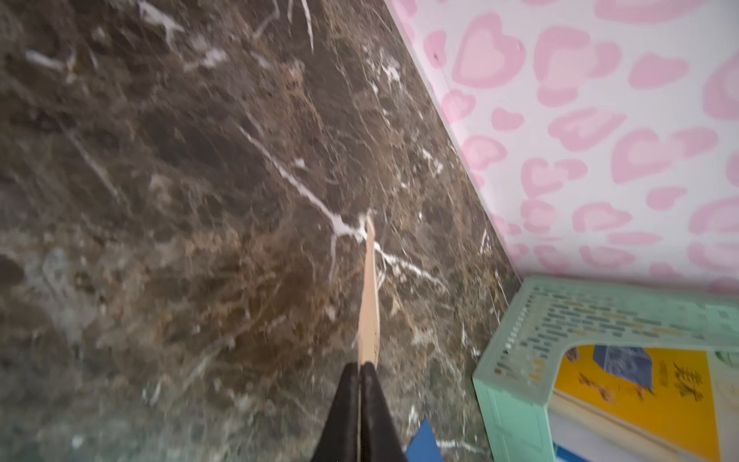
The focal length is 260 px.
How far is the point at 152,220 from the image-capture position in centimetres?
13.8

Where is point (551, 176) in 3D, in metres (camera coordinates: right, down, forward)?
(0.252, -0.067, 0.341)

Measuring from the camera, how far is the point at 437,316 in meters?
0.31

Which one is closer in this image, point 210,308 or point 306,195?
point 210,308

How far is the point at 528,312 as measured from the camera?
0.43 meters

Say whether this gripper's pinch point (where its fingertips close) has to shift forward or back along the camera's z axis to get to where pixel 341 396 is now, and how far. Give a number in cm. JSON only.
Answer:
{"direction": "back", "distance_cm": 1.9}

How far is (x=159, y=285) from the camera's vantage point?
0.459ft

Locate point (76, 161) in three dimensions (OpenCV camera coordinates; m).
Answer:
(-0.133, -0.030, 0.120)

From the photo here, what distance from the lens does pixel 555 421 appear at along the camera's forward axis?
0.34 metres

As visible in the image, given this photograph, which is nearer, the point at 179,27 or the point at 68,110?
the point at 68,110

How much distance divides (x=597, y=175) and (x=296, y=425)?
1.342 ft

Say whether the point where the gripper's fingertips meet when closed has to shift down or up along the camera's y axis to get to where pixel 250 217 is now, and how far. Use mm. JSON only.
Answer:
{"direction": "up", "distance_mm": 59}

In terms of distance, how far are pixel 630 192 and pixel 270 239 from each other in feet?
1.35

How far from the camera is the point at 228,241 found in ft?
0.53

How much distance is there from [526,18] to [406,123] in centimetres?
13.6

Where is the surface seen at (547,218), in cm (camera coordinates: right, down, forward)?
(28.6, -1.8, 39.5)

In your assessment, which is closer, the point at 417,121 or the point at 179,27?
the point at 179,27

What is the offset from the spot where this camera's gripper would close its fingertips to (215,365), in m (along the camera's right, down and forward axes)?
(-0.088, 0.026, 0.062)

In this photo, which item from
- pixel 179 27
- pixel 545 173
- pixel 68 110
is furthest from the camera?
pixel 545 173

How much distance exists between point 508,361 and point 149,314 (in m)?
0.42

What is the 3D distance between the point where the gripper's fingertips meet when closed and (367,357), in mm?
7

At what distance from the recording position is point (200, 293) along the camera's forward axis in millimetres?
152

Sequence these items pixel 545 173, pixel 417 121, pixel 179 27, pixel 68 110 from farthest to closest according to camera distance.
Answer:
1. pixel 545 173
2. pixel 417 121
3. pixel 179 27
4. pixel 68 110

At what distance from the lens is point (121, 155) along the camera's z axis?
130mm

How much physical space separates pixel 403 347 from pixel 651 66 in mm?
327

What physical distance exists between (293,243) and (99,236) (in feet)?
0.33

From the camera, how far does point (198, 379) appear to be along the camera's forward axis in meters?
0.15
